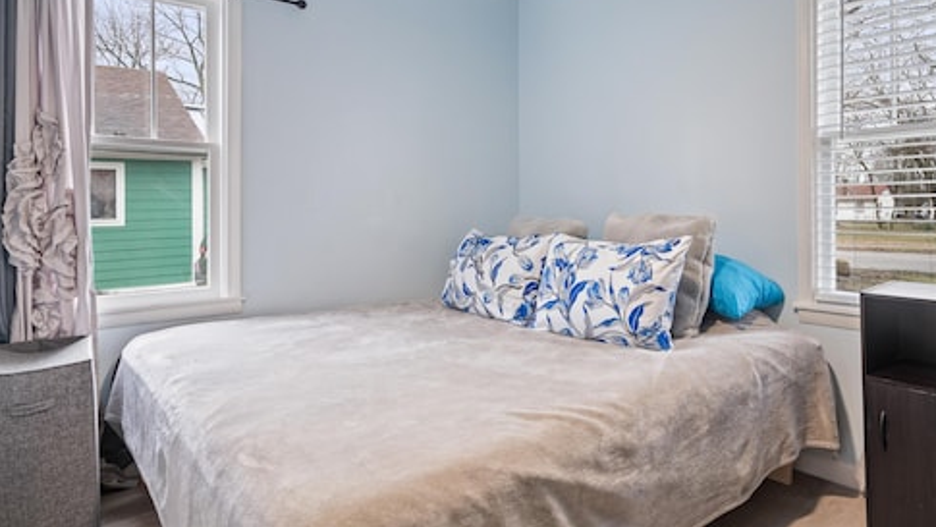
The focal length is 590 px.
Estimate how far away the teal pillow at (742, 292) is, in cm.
248.7
